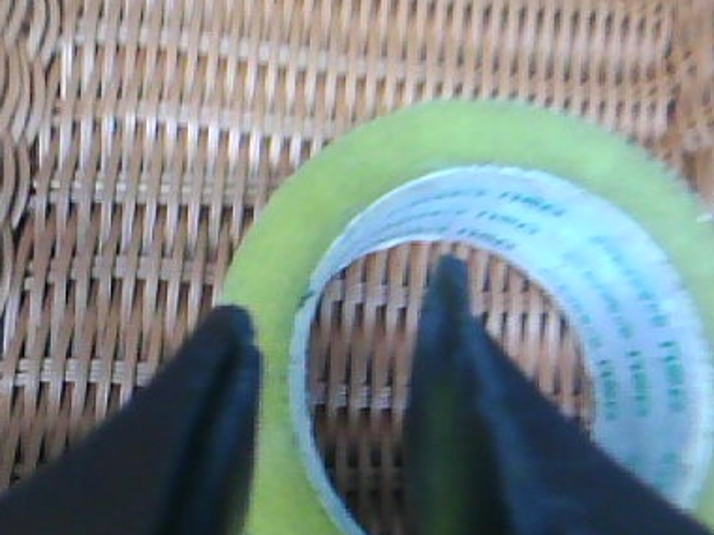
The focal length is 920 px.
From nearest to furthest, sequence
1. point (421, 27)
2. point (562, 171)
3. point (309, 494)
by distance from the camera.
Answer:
1. point (309, 494)
2. point (562, 171)
3. point (421, 27)

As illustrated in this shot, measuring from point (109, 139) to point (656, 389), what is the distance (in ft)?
0.462

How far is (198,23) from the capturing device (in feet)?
0.793

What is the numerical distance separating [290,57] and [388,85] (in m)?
0.028

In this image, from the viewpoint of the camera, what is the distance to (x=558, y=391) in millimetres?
236

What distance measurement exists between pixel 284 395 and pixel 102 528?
0.316ft

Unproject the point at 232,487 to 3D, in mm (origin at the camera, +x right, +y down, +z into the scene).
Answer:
(-13, 23, 103)

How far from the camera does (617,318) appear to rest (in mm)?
208

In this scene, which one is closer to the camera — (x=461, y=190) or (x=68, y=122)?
(x=461, y=190)

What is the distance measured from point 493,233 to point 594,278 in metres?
0.027

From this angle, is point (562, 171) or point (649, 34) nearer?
point (562, 171)

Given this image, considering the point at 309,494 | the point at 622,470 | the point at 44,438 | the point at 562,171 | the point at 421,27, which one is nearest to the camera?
the point at 622,470

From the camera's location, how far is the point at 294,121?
240 mm

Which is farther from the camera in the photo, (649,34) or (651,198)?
(649,34)

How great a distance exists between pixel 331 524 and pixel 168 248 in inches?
3.52

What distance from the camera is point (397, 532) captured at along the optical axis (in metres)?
0.222

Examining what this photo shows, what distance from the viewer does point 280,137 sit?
0.782 feet

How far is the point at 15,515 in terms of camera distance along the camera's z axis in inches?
2.87

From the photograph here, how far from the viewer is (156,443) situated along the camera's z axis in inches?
3.39

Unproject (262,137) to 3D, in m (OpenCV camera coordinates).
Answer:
(-0.025, -0.034, 0.238)

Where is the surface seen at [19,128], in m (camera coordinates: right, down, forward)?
(-0.080, -0.033, 0.218)

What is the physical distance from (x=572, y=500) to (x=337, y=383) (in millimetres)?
149

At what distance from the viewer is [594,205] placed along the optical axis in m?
0.189
